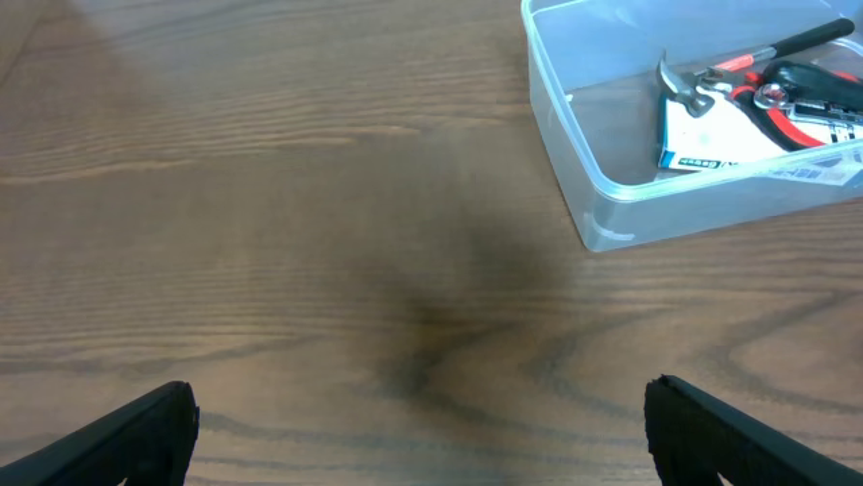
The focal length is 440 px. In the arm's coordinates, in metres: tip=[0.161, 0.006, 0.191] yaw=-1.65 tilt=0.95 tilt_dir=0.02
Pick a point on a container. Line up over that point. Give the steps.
Container: pixel (598, 39)
Spot straight below the gripper: (476, 447)
Offset right in the image ≈ 0.112 m
Offset up in the image ≈ 0.299 m
Image right, in the arm's axes = (cos(yaw), sin(yaw)) = (cos(-1.65), sin(-1.65)) = (-0.079, -0.997)
Image up, in the arm's axes = (-sin(yaw), cos(yaw)) = (0.997, -0.079)
Move = offset right × image right + offset up × image up = 0.112 × (-0.079, -0.997) + 0.299 × (0.997, -0.079) = (0.289, -0.135) m
Target = tip + move = (0.161, 0.006) + (0.289, -0.135) = (0.450, -0.129) m
Length of the move = √(0.289² + (-0.135)²) = 0.319 m
Lined up before the move (within 0.02 m)? 0.319 ≥ 0.02, so no
